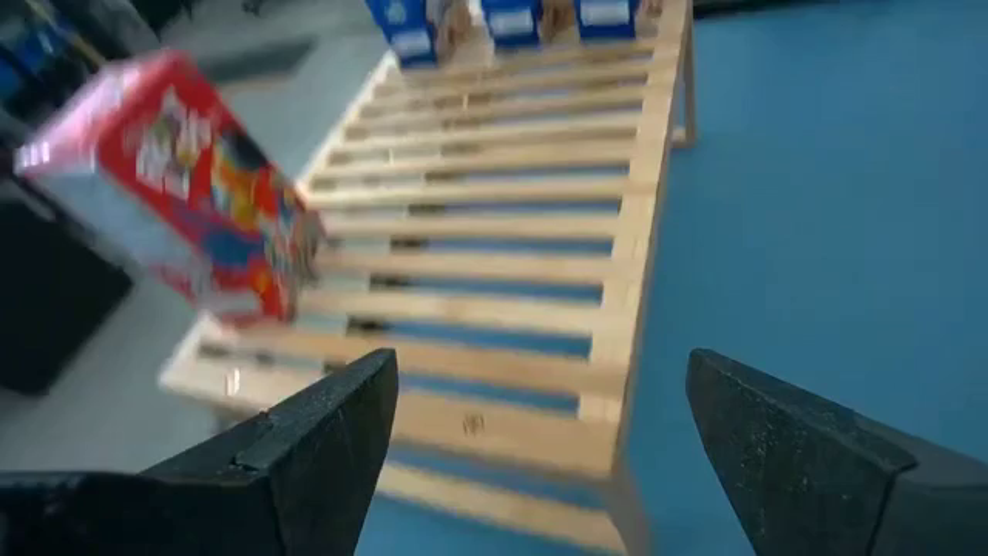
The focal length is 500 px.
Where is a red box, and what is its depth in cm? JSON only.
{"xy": [170, 184], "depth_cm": 21.2}
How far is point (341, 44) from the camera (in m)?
3.076
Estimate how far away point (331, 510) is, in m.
0.076
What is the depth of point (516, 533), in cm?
32.5
